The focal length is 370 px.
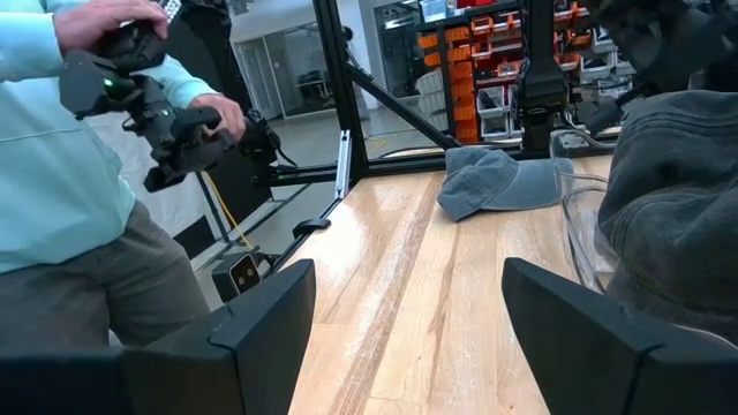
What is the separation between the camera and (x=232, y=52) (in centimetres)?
80.7

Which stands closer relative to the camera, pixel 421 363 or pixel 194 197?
pixel 421 363

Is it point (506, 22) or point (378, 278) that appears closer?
point (378, 278)

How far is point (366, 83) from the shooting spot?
29.56 inches

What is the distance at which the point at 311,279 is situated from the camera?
102 millimetres

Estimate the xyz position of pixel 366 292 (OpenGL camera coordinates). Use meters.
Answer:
(-0.006, -0.092, -0.422)

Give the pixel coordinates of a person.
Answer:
(81, 173)

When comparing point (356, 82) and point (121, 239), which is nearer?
point (121, 239)

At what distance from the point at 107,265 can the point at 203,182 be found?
245.3 centimetres

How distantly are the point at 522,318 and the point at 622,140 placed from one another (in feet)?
0.701

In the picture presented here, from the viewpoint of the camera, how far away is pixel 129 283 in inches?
23.12

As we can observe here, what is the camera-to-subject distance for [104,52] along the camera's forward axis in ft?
1.358

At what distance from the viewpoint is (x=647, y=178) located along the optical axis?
22.5cm

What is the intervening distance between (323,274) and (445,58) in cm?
267.0

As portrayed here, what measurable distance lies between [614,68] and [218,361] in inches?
100.70

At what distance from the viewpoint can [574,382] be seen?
0.244 feet

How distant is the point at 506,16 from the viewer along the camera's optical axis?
2165 millimetres

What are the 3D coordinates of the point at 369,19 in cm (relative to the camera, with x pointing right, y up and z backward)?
(-1.9, 186.8, -363.0)
